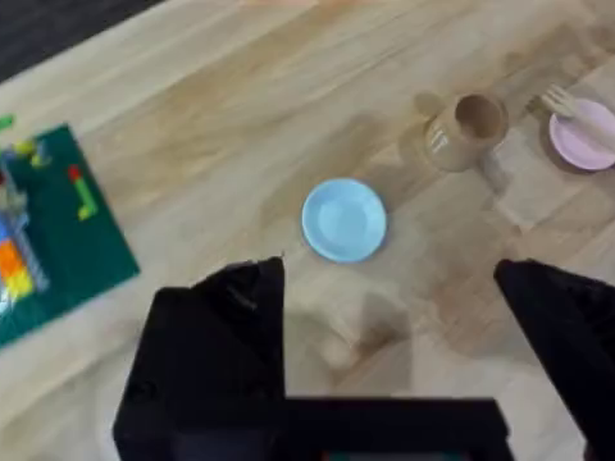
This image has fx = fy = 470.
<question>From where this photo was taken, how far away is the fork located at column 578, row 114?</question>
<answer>~0.501 m</answer>
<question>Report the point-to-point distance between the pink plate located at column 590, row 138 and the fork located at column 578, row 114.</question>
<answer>~0.028 m</answer>
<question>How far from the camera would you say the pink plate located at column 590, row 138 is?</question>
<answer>~0.500 m</answer>
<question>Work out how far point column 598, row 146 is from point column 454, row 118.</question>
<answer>~0.187 m</answer>
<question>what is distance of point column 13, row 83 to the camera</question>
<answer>~0.438 m</answer>
